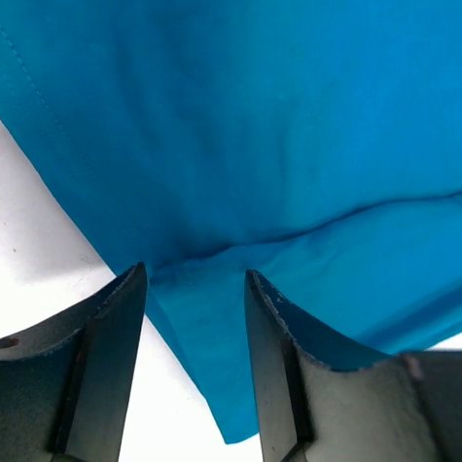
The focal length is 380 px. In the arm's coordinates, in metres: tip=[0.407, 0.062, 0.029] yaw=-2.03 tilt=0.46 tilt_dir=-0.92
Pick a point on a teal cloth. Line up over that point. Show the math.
Teal cloth: pixel (320, 143)
Where the gripper would land: (187, 254)
Error right in the picture: about 0.054 m
Error up in the picture: about 0.046 m
Picture right, in the arm's axes = (cos(yaw), sin(yaw)) = (cos(-2.03), sin(-2.03)) = (-0.443, -0.896)
Picture up, in the arm's axes = (-sin(yaw), cos(yaw)) = (0.896, -0.443)
Move = error right * picture right + error up * picture up = 0.054 * (-0.443, -0.896) + 0.046 * (0.896, -0.443) = (0.017, -0.069) m
Goal = tip + move = (0.407, 0.062) + (0.017, -0.069) = (0.424, -0.007) m
Distance to move = sqrt(0.017^2 + (-0.069)^2) = 0.071 m
Lined up before moving (within 0.02 m)? 0.071 >= 0.02, so no
